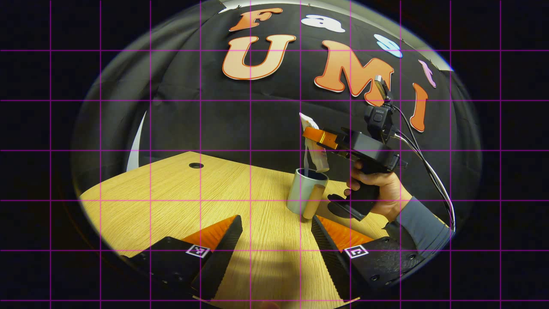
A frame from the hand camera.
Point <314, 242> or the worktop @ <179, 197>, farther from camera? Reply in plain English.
The worktop @ <179, 197> is deeper.
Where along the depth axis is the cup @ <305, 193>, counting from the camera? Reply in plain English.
I'd say 0.292 m.
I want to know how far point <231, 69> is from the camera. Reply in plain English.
Close to 0.440 m.
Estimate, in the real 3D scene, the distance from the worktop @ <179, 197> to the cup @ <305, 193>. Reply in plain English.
It comes to 0.307 m.
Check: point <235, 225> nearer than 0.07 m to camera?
No.
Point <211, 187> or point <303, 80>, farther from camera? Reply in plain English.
Point <303, 80>, I'd say.
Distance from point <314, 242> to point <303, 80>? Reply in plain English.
Roughly 0.578 m in a straight line.
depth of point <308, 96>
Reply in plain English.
Looks like 0.463 m.
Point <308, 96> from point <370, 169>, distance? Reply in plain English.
Estimated: 0.410 m.
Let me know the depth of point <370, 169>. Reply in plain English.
Maybe 0.173 m.
